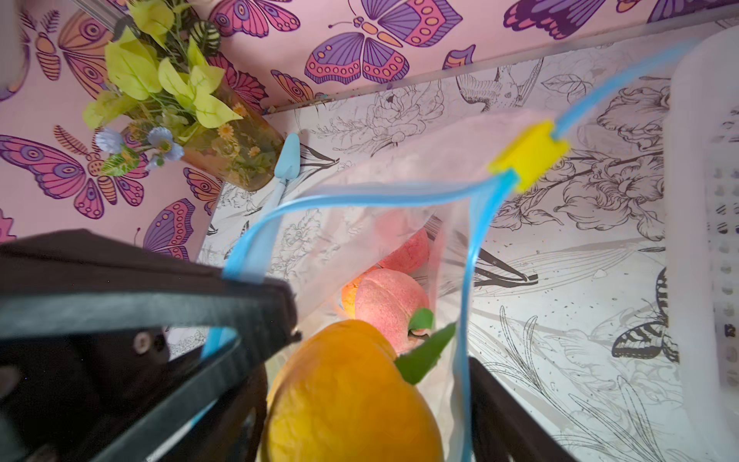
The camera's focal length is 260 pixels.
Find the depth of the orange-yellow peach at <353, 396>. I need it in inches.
3.0

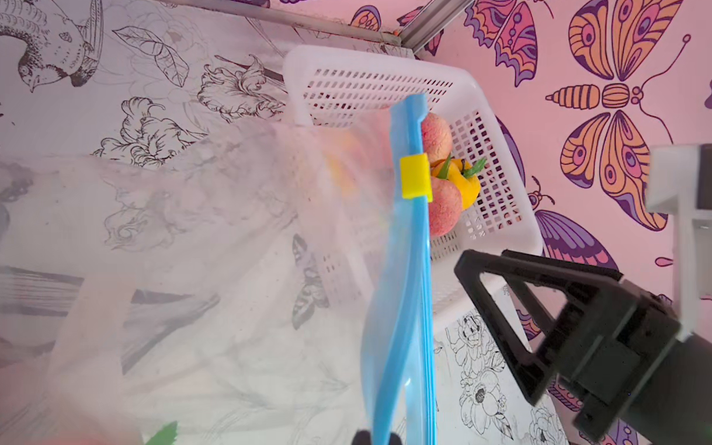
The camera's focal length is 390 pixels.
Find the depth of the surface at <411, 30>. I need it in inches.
27.5

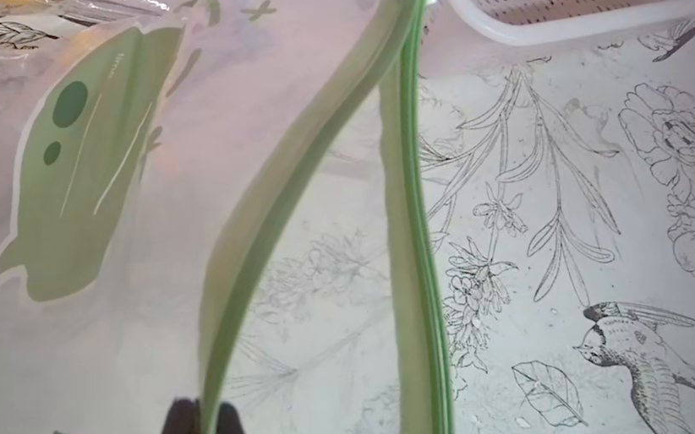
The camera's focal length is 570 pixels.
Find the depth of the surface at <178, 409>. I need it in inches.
3.6

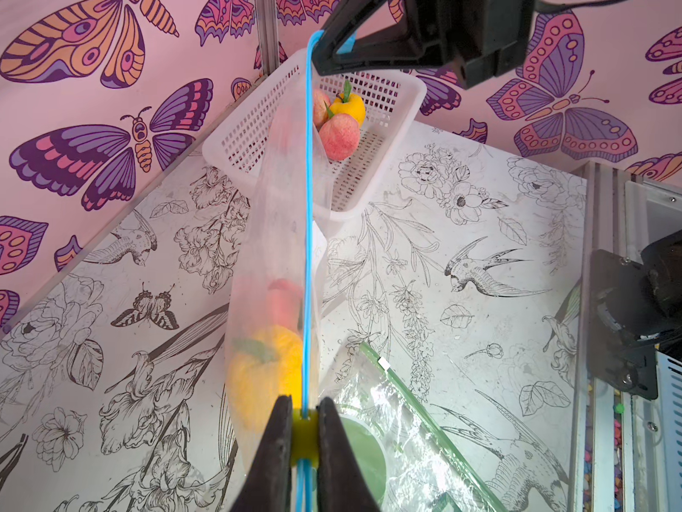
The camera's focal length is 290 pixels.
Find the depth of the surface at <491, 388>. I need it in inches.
15.7

